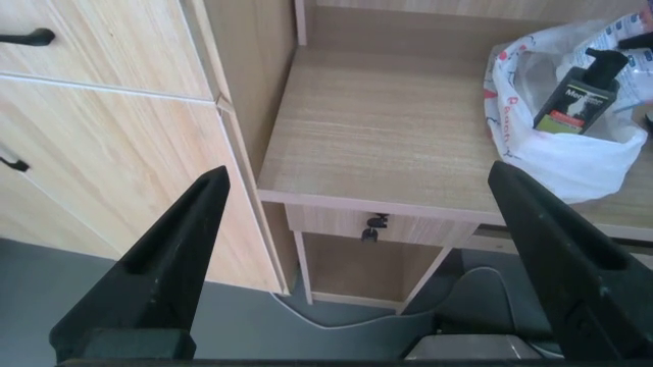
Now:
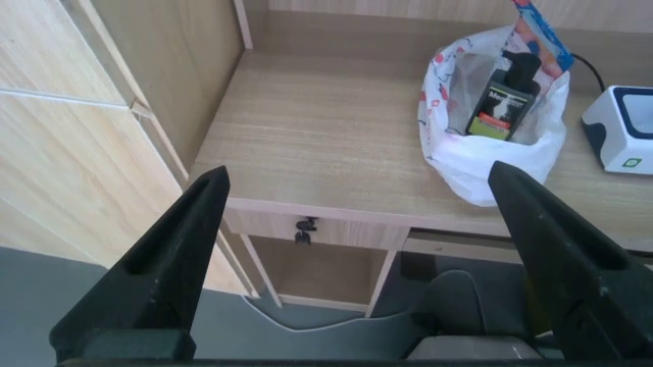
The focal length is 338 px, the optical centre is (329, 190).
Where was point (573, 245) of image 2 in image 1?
on the gripper
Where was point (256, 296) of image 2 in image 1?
[287, 293]
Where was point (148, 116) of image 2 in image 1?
[229, 112]
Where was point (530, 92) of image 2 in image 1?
[611, 90]
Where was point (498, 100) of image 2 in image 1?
[575, 98]
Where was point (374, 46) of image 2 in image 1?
[428, 43]
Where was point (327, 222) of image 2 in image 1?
[395, 219]
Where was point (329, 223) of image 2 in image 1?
[396, 220]
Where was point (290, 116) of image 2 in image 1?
[354, 113]
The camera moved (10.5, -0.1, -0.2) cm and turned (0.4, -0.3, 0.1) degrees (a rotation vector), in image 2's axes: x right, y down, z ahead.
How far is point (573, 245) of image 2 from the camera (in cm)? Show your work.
In image 1: it moves with the camera, so can't triangulate
Depth ≈ 9.0 cm
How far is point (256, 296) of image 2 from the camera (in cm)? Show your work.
In image 1: (287, 293)
Lens distortion: small
With the camera's turn undone = (287, 293) rotated by (-0.4, 0.3, -0.1) degrees = (289, 296)
Shift in x = 289 − 256 = 33 px
Pixels from centre = 289 − 329 = -40 px
Depth = (focal length × move right − pixels from centre × move ahead) ÷ shift = (338 × 10.5 − (-40) × (-0.2)) ÷ 33 = (3549 − 8) ÷ 33 = 3541 ÷ 33 = 107.3 cm
